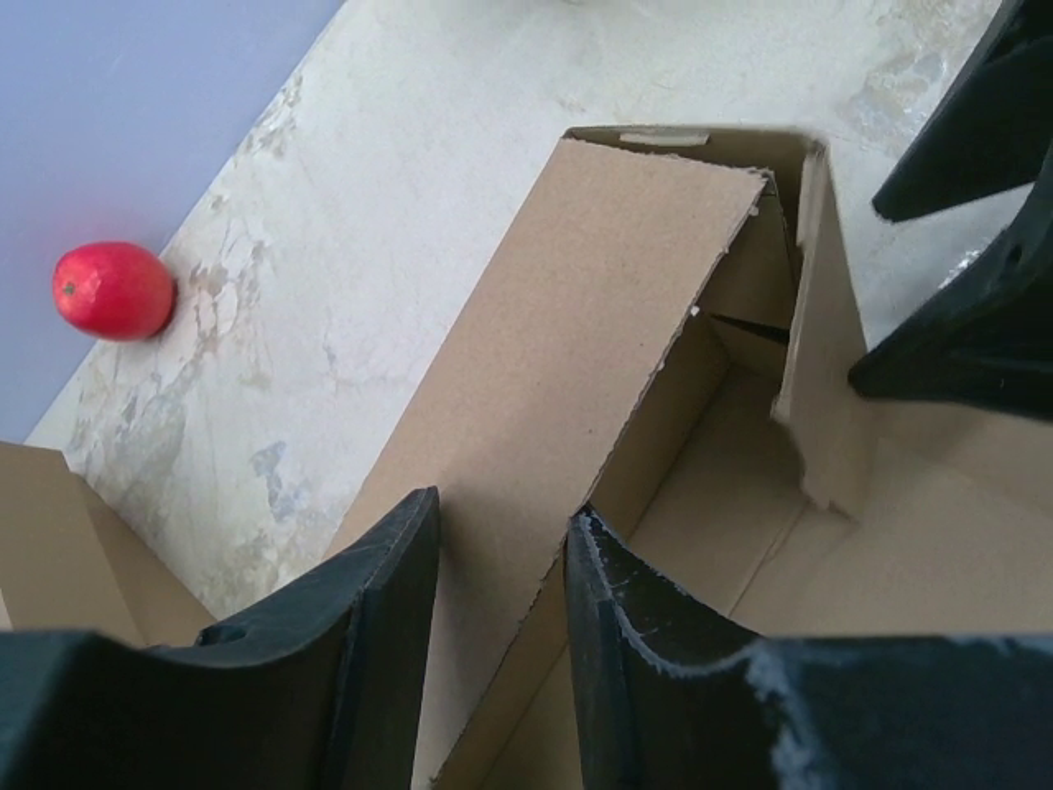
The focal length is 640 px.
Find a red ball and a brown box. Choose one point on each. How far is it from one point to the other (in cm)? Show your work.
Red ball: at (111, 287), depth ≈ 46.7 cm
Brown box: at (612, 369), depth ≈ 13.7 cm
Offset across the image ≈ 33.8 cm
Depth offset = 46.7 − 13.7 = 33.0 cm
Straight-line distance = √(offset across the image² + depth offset²) = √(33.8² + 33.0²) = 47.2 cm
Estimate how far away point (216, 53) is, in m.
0.484
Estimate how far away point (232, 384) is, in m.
0.464
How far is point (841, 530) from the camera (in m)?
0.274
